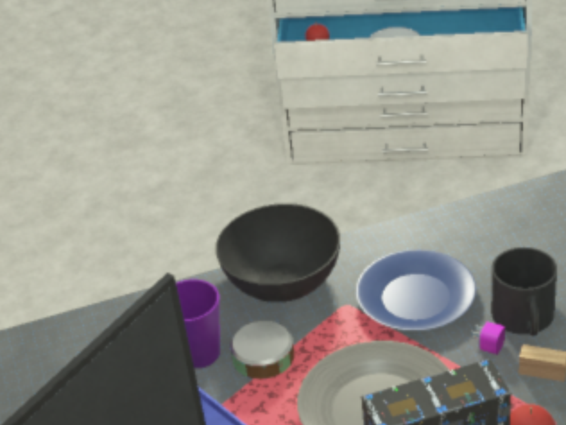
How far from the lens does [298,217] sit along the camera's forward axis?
181.8cm

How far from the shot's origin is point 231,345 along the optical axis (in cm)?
165.1

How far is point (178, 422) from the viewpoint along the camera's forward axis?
3.801 feet

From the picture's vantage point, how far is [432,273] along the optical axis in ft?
5.788

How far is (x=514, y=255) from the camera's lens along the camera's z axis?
66.10 inches

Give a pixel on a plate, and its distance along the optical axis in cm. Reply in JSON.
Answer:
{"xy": [416, 289], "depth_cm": 174.4}

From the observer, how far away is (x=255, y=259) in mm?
1818

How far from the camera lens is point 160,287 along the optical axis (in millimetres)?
1070

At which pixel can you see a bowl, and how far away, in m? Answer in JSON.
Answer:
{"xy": [278, 251], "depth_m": 1.828}

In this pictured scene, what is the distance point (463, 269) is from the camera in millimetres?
1746
